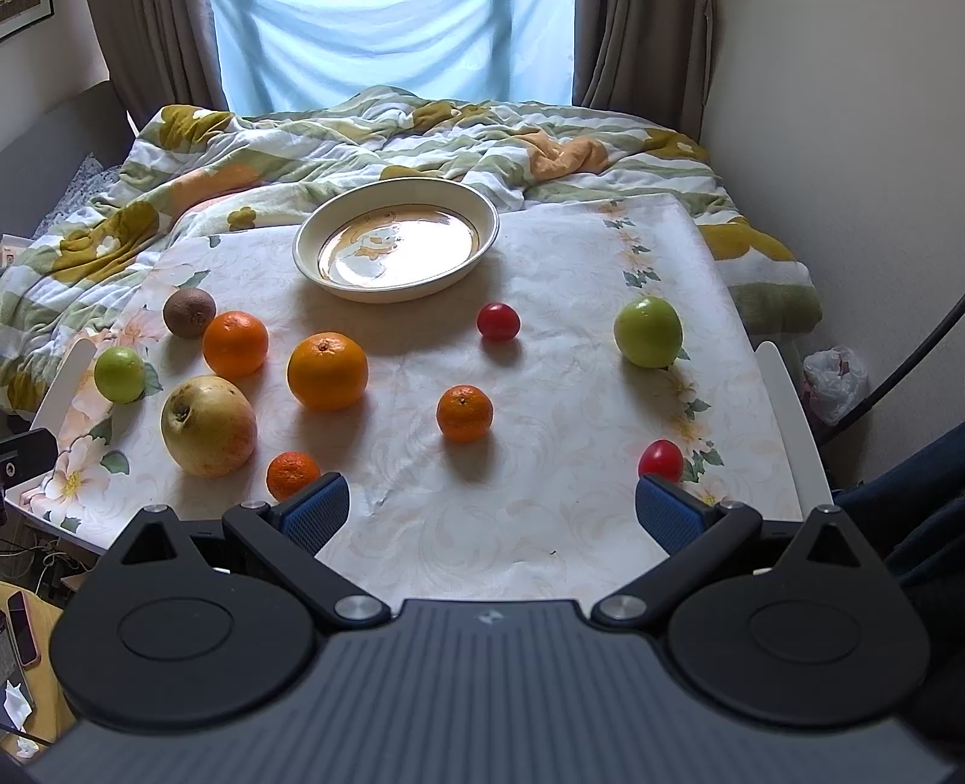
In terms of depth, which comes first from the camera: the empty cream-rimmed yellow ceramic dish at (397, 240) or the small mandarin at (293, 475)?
small mandarin
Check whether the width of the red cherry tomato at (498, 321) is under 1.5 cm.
No.
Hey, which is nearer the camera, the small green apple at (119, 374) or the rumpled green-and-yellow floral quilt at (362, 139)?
small green apple
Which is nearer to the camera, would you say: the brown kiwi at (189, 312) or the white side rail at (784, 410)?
white side rail
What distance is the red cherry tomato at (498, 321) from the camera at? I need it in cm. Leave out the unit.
34.1
